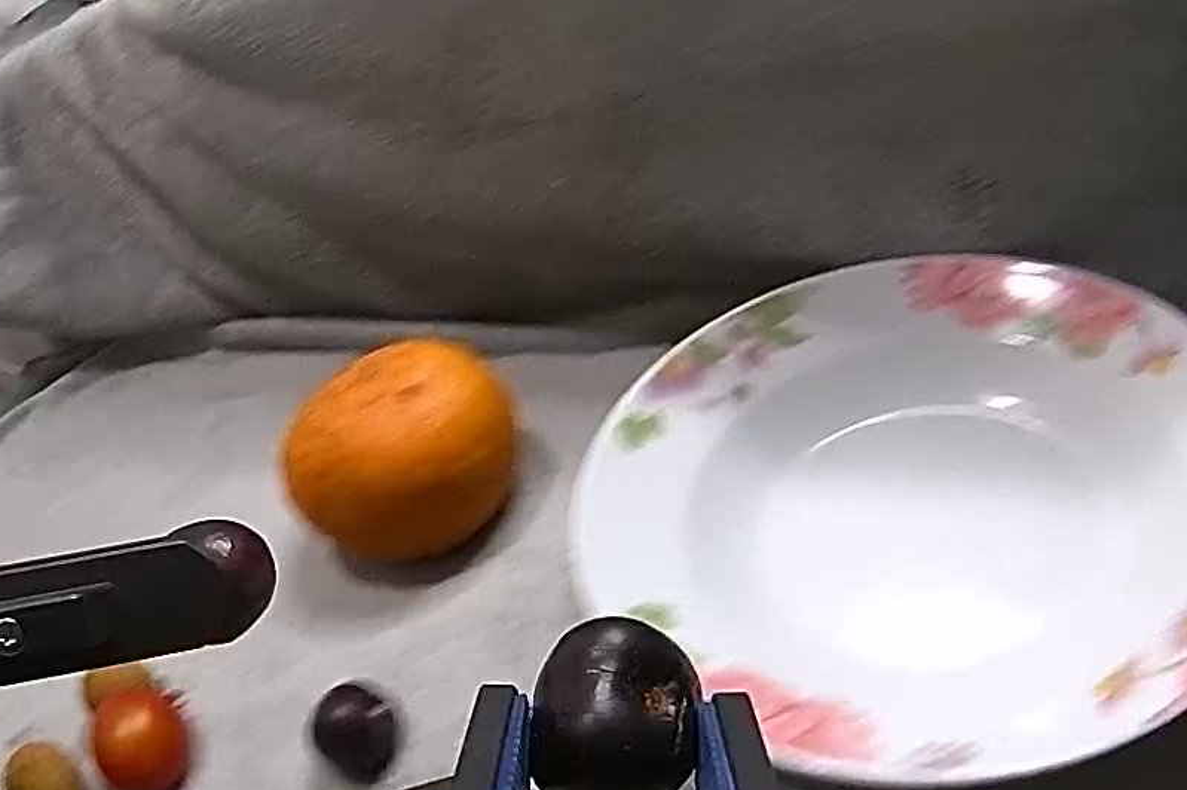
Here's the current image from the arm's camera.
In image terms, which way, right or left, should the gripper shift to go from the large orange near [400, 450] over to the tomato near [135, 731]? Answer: Left.
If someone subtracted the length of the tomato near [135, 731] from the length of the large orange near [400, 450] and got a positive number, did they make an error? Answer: No.
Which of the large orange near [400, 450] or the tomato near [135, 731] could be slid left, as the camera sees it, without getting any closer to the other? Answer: The tomato.
